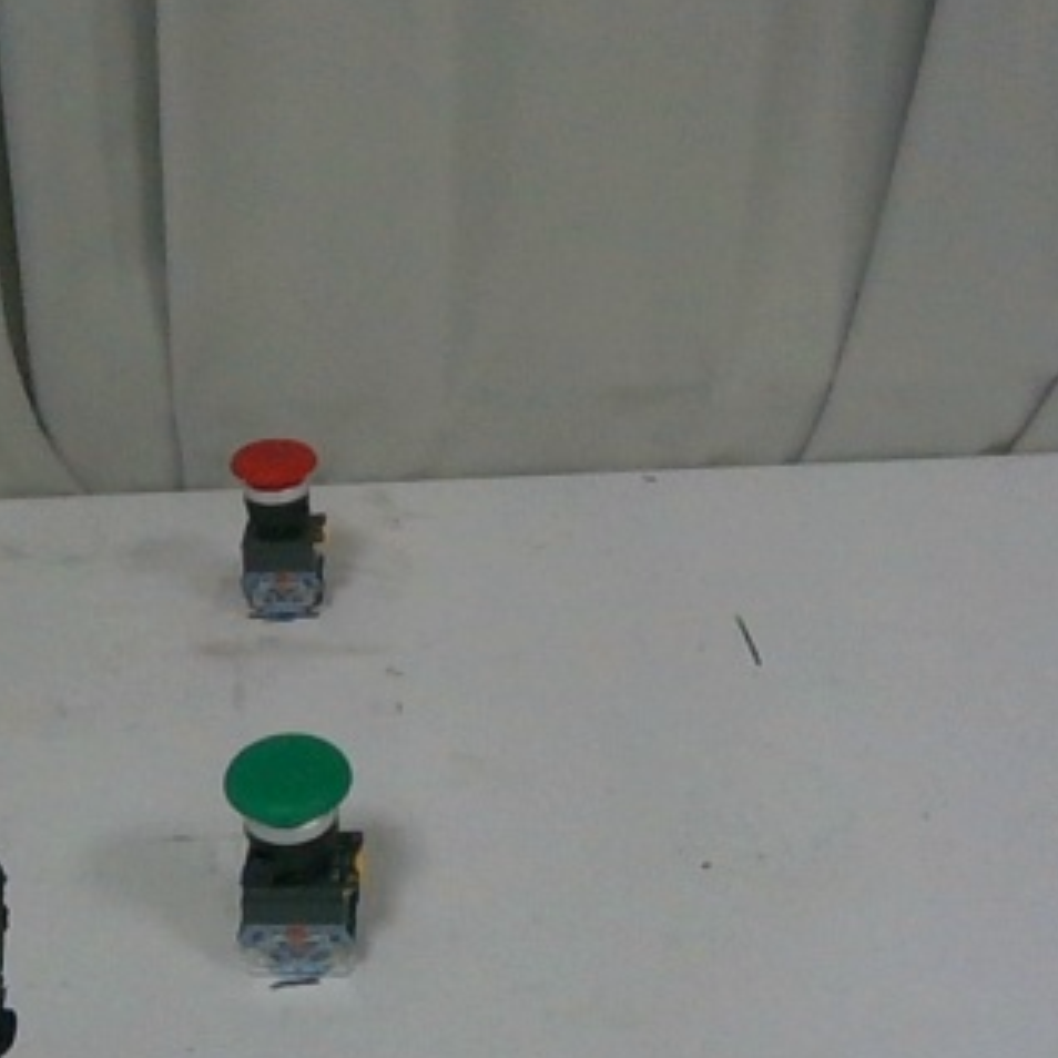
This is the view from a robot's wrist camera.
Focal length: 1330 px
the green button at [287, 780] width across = 36 millimetres
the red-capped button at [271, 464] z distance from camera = 577 millimetres
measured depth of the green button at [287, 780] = 393 millimetres
